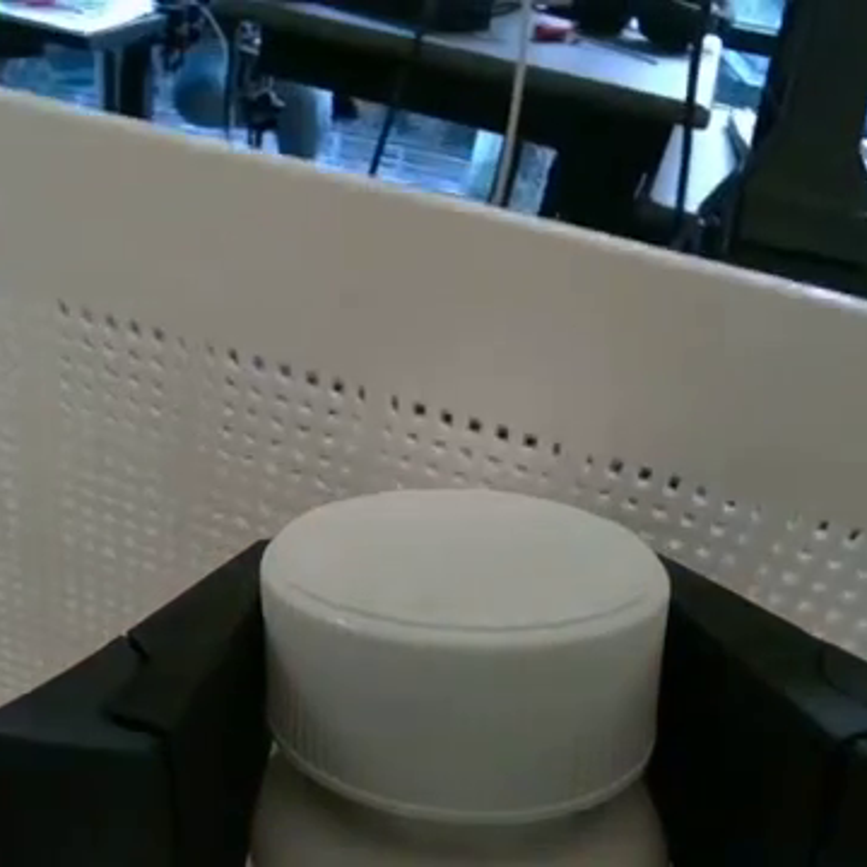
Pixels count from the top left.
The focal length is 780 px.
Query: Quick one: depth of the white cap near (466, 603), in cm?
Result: Its depth is about 7.9 cm.
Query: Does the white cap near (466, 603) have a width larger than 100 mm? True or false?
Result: false
